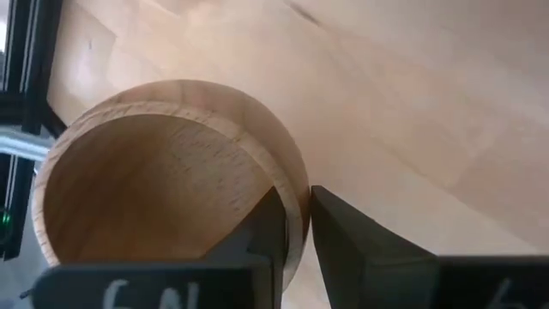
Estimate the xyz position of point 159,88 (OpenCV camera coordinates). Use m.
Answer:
(-0.037, -0.021, 0.089)

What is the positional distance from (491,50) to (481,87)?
0.018 m

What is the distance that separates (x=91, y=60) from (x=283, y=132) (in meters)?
0.305

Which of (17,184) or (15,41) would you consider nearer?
(15,41)

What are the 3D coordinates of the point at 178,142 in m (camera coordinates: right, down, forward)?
(-0.041, -0.005, 0.119)

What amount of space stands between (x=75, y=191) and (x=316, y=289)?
0.161 meters

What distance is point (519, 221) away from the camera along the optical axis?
135 millimetres

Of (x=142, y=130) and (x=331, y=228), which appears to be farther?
(x=142, y=130)

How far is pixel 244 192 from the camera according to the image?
0.416 feet

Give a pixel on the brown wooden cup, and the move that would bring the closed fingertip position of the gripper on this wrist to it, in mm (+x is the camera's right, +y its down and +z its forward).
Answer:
[164,184], offset (-60, -5, 17)

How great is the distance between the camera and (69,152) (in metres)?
0.091

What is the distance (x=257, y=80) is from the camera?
203 millimetres

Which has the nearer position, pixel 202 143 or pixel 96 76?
pixel 202 143

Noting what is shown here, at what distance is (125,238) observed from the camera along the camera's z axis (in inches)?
4.71

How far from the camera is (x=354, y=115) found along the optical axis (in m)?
0.170

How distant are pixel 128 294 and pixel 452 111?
16.0cm

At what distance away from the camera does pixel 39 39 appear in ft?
1.104

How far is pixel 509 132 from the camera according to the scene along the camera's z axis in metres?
0.133
